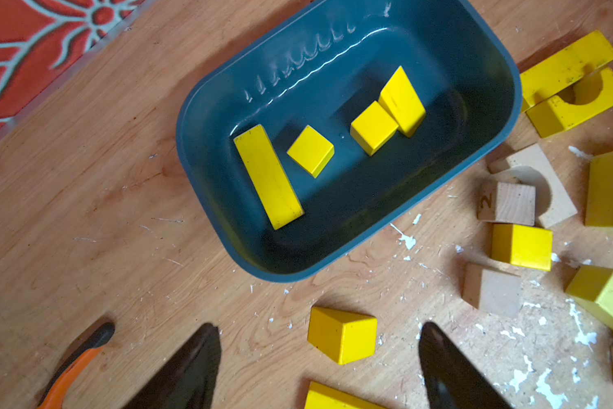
Q1. Relative to the gripper, where exactly is the blue tray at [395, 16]: left/right, above/below, ahead/behind?
A1. 76 mm to the right; 100 mm up; 240 mm forward

Q2. Along the line the hand is pointing, how far ahead of the fingertips does the thicker yellow bar at [603, 289] lie?
A2. 86 mm

Q3. Compute the lateral displacement of the thicker yellow bar at [603, 289] from the center of the fingertips.
A3. 213 mm to the right

